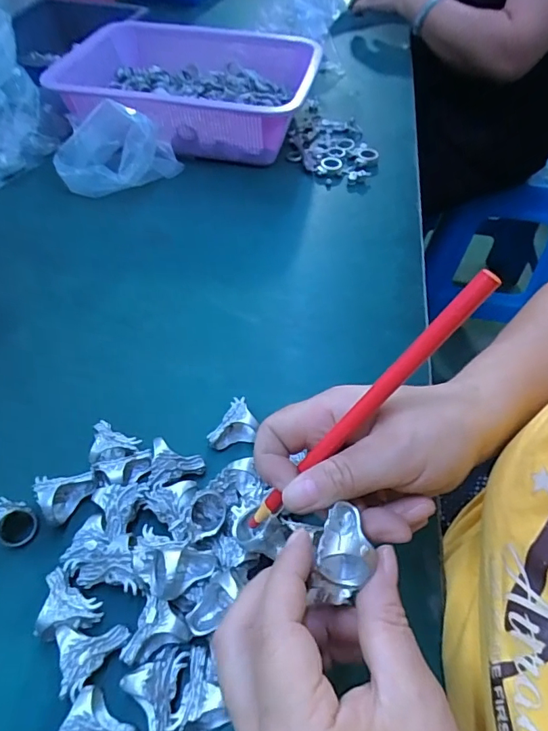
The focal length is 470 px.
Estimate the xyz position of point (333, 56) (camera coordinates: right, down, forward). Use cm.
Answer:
(8.9, -45.8, 69.3)

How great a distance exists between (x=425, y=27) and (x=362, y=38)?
10.2 cm

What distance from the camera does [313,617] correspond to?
20.0 centimetres

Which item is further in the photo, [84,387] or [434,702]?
[84,387]

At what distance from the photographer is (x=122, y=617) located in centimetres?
26.6

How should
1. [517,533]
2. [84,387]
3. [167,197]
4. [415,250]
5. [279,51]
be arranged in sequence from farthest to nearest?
[279,51] > [167,197] > [415,250] > [84,387] > [517,533]

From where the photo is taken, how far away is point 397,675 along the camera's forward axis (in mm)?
164

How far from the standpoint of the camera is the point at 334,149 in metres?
0.571

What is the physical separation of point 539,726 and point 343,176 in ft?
1.702

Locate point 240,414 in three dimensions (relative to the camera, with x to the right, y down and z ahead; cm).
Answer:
(-2.4, 3.4, 32.8)

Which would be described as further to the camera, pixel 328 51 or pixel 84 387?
pixel 328 51

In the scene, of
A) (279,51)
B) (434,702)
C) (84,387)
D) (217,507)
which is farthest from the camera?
(279,51)

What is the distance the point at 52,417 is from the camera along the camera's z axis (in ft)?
1.147

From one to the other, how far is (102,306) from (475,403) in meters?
0.325

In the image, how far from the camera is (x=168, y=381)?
37.6cm

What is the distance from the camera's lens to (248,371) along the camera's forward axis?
0.381 meters

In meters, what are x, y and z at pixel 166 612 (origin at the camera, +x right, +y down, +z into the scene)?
(-0.058, 0.131, 0.249)

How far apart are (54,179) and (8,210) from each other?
6.3 centimetres

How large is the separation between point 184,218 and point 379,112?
1.079 ft

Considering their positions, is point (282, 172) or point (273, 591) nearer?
point (273, 591)

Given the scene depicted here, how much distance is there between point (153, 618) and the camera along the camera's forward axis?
24.8 cm

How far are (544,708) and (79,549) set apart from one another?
9.21 inches

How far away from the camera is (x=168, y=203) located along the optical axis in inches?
20.58
